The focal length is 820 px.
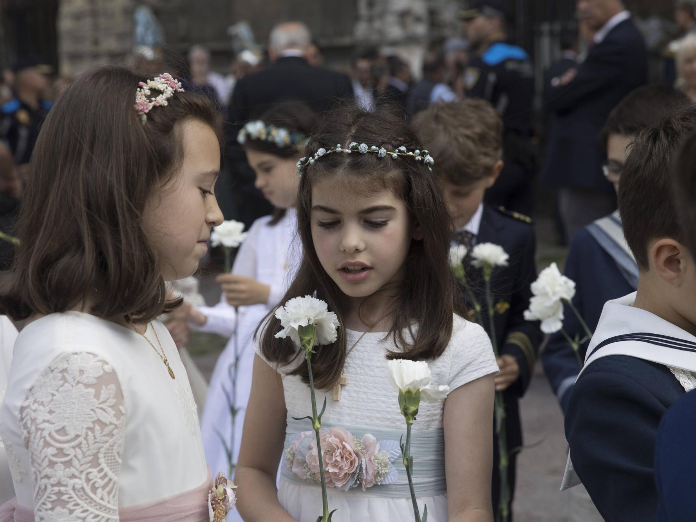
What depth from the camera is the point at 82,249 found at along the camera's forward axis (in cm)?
160

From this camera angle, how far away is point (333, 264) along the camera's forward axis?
2.06 meters

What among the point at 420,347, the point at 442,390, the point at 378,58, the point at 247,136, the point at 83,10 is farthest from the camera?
the point at 83,10

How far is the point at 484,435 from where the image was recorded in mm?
1996

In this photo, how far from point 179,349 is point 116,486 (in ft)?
5.30

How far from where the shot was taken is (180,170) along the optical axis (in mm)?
1737

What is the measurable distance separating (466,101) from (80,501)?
241cm

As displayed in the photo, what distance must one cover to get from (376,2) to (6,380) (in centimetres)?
1136

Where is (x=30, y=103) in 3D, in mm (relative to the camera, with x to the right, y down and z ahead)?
(-3536, -1755, 9120)

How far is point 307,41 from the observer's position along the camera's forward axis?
6648 mm

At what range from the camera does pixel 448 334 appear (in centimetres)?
205

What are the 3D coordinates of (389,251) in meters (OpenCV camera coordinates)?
(0.11, -0.02, 2.08)

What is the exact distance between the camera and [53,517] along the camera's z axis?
56.5 inches

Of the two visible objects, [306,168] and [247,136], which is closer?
[306,168]

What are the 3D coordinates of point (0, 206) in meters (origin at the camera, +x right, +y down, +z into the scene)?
(-2.21, -0.35, 5.21)

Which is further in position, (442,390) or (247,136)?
(247,136)

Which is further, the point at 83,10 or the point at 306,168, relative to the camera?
the point at 83,10

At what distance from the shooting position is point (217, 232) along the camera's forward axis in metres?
3.14

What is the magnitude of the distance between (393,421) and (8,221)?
227 centimetres

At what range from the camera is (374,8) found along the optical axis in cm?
1261

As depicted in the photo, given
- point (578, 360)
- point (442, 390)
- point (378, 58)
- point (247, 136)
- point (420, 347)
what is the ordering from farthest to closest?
1. point (378, 58)
2. point (247, 136)
3. point (578, 360)
4. point (420, 347)
5. point (442, 390)

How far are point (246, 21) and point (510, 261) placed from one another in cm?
1298

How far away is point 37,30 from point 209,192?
54.6 ft
